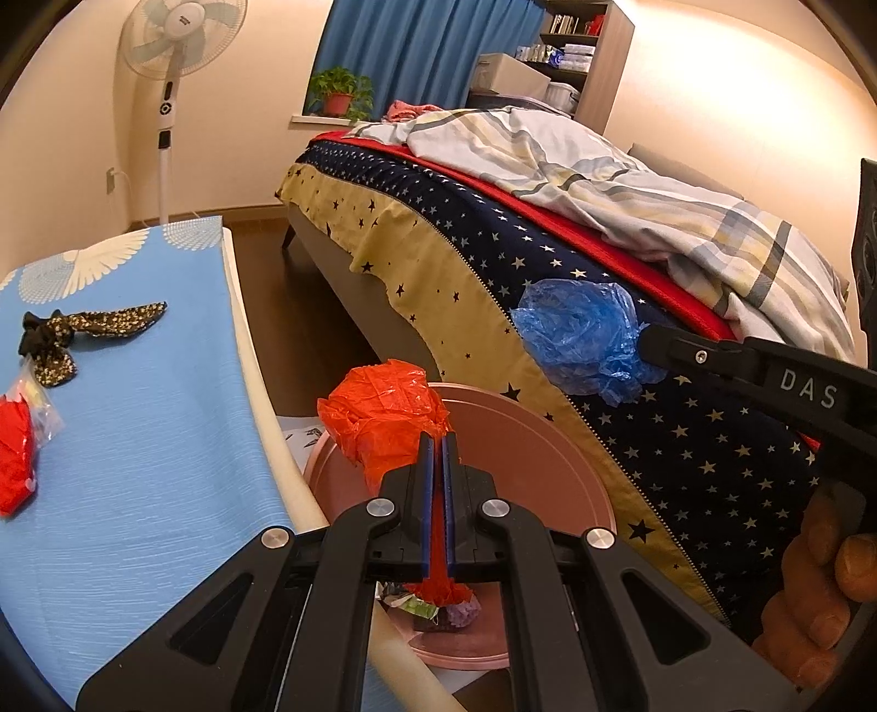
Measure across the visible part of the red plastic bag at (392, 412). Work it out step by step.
Actual size ≈ 5.1 cm
Opposite edges: (341, 448), (429, 388)
Size in pixels = √((429 - 341)² + (448 - 388)²) = 107 px
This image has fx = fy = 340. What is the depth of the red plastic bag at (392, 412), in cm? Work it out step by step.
Distance = focal length × actual size / size in pixels = 340 × 5.1 / 107 = 16.2 cm
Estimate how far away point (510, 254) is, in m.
0.293
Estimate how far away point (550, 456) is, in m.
0.305
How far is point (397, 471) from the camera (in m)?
0.098
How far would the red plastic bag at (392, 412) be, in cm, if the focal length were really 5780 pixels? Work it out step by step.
Distance = focal length × actual size / size in pixels = 5780 × 5.1 / 107 = 275.5 cm
